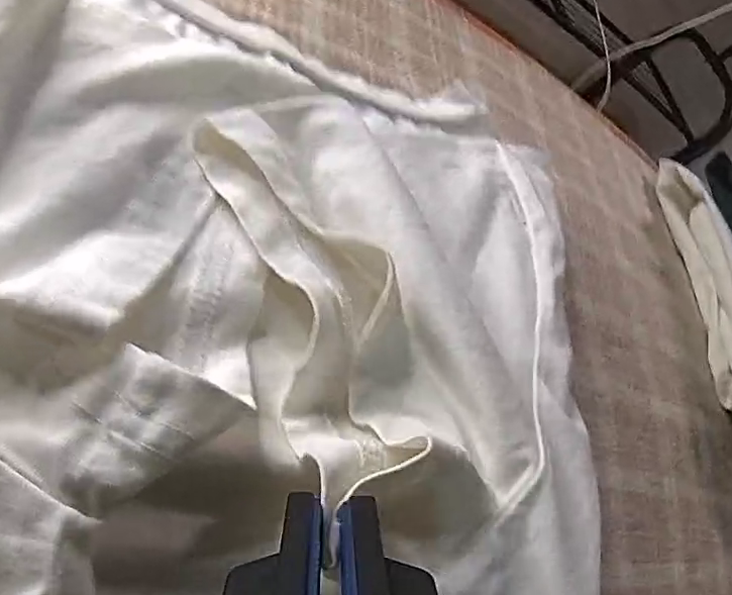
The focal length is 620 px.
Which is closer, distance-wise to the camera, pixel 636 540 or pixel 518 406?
pixel 518 406

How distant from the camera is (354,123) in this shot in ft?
0.64

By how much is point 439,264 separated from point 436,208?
4.2 cm

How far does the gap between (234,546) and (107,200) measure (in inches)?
3.44

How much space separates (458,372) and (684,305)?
26.0 centimetres

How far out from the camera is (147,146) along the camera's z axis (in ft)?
0.51

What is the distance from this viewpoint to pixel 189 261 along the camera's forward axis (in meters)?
0.15

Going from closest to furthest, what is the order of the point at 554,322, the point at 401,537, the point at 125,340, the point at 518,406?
the point at 125,340
the point at 401,537
the point at 518,406
the point at 554,322

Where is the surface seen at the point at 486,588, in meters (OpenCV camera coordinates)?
(0.032, 0.075, 0.147)

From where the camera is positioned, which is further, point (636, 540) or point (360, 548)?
point (636, 540)

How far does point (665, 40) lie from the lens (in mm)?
1188

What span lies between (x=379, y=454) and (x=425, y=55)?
0.22 meters

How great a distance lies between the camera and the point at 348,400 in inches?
5.97

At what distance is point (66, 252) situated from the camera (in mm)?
129

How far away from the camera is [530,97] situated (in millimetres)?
353

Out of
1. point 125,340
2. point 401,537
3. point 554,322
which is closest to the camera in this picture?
point 125,340

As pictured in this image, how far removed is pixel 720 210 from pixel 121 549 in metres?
0.41

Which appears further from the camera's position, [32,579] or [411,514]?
[411,514]

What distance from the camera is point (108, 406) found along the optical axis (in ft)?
0.35

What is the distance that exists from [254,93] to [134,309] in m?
0.09

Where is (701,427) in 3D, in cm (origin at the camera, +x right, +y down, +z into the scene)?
(18.3, 6.6, 29.7)

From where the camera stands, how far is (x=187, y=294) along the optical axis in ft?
0.47

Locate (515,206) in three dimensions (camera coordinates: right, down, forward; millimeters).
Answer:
(58, -36, 236)
